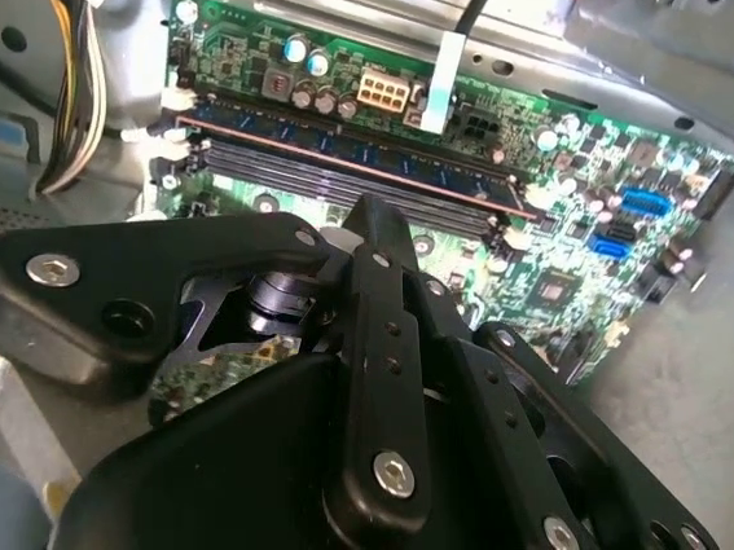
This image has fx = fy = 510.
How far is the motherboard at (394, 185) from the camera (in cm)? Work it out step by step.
Actual span ~ 23.4 cm
Edges: (179, 116), (699, 283)
Span in pixels = sqrt((699 - 179)**2 + (283 - 116)**2) = 546 px
Distance from the camera = focal length * actual span / span in pixels = 510 * 23.4 / 546 = 21.9 cm
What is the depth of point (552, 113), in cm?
20.8
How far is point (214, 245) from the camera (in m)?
0.093
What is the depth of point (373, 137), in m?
0.207
